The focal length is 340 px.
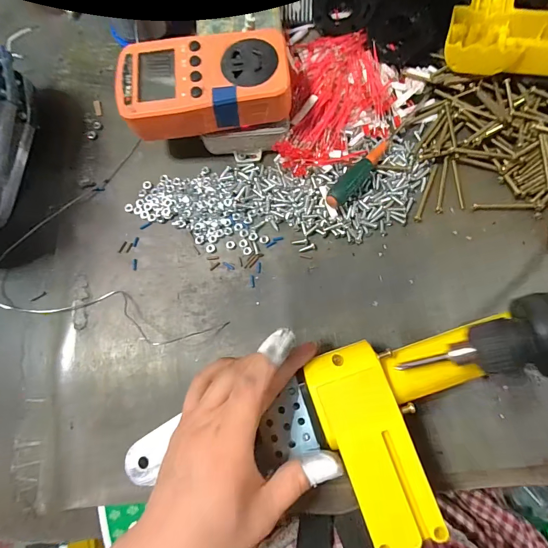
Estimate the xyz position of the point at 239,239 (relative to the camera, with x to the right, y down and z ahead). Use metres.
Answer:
(-0.029, -0.029, 0.285)

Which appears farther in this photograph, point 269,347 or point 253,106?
point 253,106

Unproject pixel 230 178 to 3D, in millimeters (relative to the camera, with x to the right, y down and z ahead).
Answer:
(-38, -84, 296)

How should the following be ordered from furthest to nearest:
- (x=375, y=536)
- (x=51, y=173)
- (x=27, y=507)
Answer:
1. (x=51, y=173)
2. (x=27, y=507)
3. (x=375, y=536)

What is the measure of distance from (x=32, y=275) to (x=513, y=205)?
0.409 m

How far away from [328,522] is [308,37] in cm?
43.3

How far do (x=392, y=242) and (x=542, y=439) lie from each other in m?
0.179

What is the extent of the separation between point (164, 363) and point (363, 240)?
0.187m

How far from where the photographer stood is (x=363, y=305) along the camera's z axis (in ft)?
0.890

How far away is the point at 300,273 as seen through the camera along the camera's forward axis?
0.912ft

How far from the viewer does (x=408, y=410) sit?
0.208 metres

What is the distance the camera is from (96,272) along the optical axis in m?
0.285

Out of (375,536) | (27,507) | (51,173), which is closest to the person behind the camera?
(375,536)

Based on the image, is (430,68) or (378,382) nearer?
(378,382)

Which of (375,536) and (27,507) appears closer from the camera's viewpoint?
(375,536)

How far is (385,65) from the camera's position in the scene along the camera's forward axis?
12.30 inches

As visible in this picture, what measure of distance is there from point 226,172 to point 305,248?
97 millimetres

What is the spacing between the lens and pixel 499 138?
29.2 centimetres

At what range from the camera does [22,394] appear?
0.261 m

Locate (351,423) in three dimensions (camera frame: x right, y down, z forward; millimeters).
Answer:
(47, 91, 207)

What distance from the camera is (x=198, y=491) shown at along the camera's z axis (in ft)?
0.577

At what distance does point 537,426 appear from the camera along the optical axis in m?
0.249

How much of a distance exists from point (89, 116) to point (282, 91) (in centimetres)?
19.4
